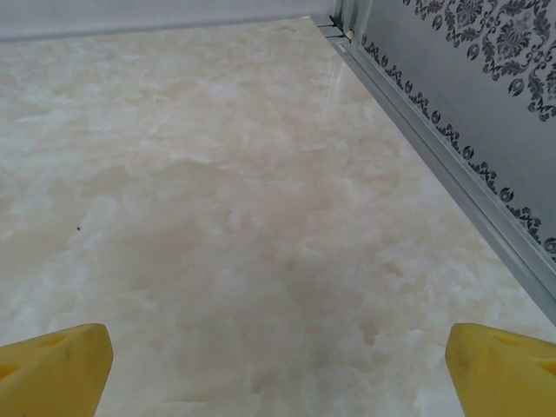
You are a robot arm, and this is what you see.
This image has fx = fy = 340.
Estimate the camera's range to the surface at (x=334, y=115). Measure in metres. around 0.323 m
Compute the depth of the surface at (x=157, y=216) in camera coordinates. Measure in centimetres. around 24.0 cm
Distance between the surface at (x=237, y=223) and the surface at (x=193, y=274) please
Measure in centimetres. around 4.8 cm
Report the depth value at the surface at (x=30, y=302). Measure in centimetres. around 19.8 cm
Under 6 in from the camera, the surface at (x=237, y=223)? no
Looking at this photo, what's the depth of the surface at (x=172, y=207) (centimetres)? around 24.6 cm
